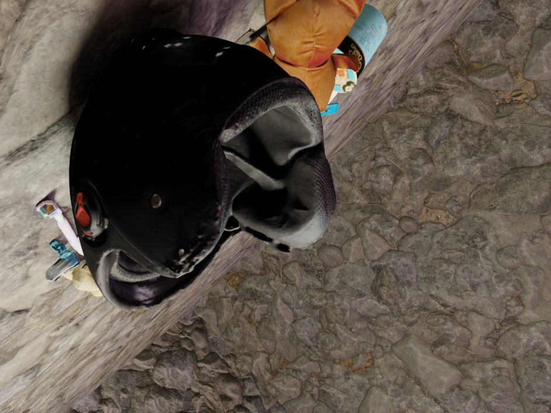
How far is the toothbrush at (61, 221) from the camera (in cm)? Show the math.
Edge pixels: (36, 204), (83, 252)
Real size across the line of sight: about 8.6 cm
Size in pixels = sqrt((83 - 36)^2 + (252 - 204)^2) = 67 px
Focal length: about 530 px
Depth = focal length * real size / size in pixels = 530 * 8.6 / 67 = 68.0 cm
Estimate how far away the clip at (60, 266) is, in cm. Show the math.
Edge pixels: (46, 278), (78, 254)
Real size across the line of sight: about 6.1 cm
Size in pixels = sqrt((78 - 46)^2 + (278 - 254)^2) = 40 px
Depth = focal length * real size / size in pixels = 530 * 6.1 / 40 = 80.8 cm
